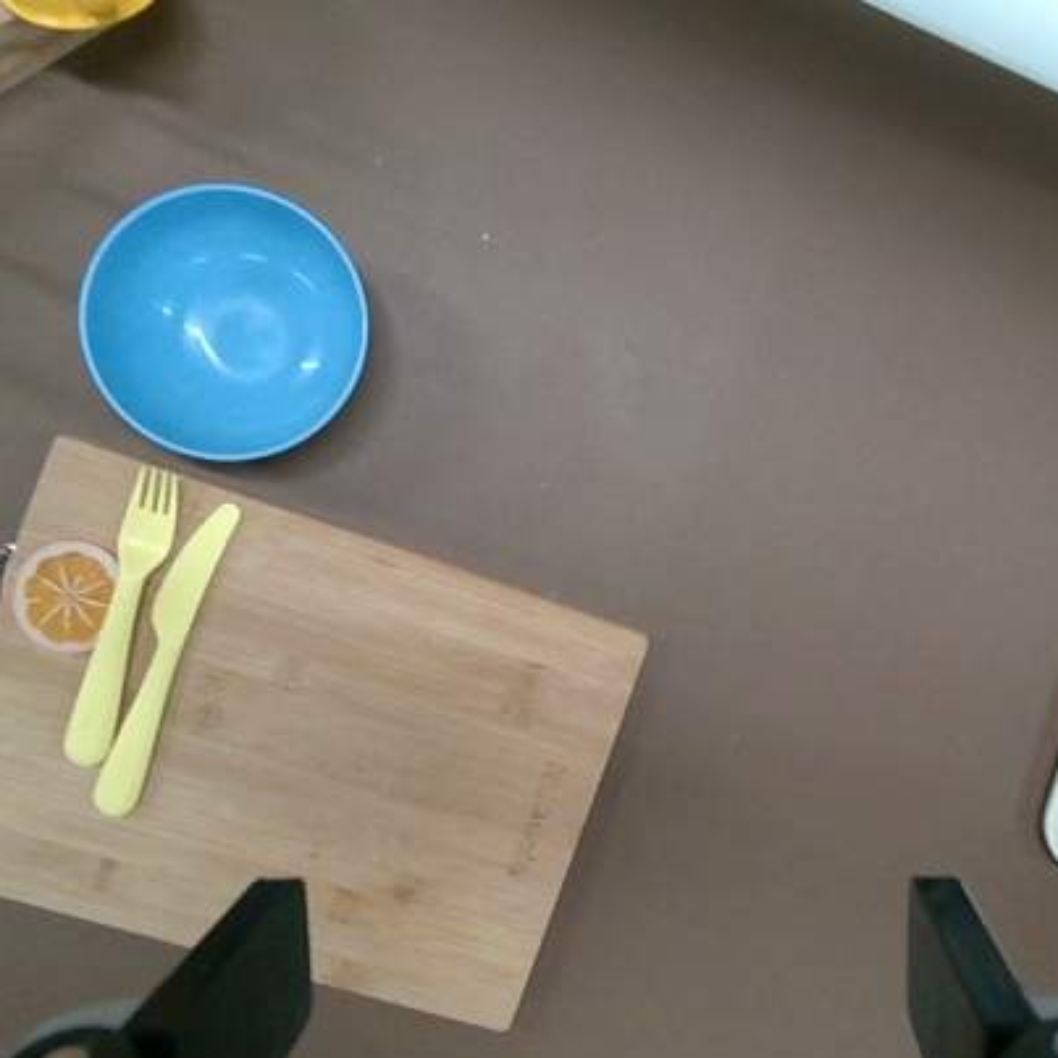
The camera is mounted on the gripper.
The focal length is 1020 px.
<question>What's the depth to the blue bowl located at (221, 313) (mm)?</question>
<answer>538 millimetres.</answer>
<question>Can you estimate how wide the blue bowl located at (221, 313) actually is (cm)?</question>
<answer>13.4 centimetres.</answer>
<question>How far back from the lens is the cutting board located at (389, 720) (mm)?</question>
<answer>557 millimetres.</answer>
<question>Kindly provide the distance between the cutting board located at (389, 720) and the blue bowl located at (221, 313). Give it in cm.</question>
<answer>23.6 centimetres.</answer>
